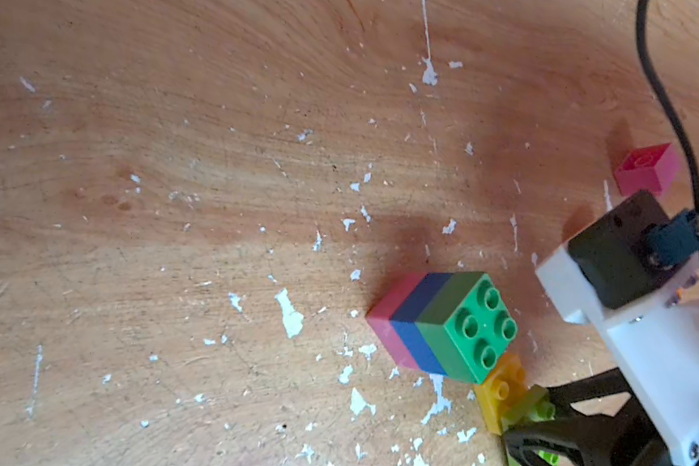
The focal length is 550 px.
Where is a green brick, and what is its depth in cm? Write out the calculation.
Position in the image: (465, 322)
Opposite edges: (444, 287), (493, 367)
Apparent size = sqrt((493 - 444)^2 + (367 - 287)^2) = 94 px
Actual size ≈ 3.7 cm
Distance from the camera = focal length * actual size / apparent size = 550 * 3.7 / 94 = 21.6 cm
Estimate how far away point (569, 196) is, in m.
0.360
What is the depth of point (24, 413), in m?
0.179
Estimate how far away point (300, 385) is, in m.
0.239
